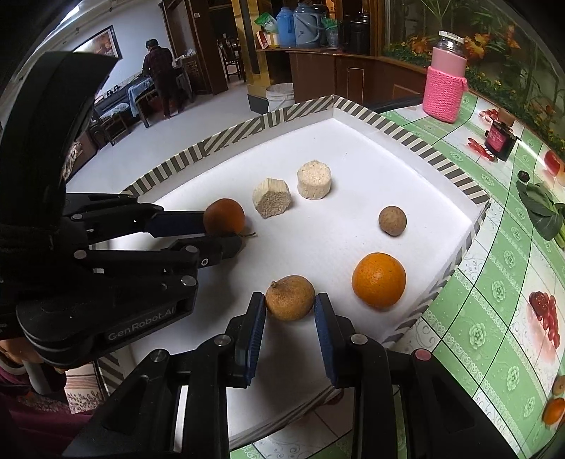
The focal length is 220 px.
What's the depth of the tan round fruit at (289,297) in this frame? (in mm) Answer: 111 millimeters
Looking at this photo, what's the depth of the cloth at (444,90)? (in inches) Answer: 9.2 inches
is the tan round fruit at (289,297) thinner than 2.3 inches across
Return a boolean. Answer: True
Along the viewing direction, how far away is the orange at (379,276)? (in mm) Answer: 113 millimeters
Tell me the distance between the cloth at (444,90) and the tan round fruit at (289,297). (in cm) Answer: 42.2 centimeters
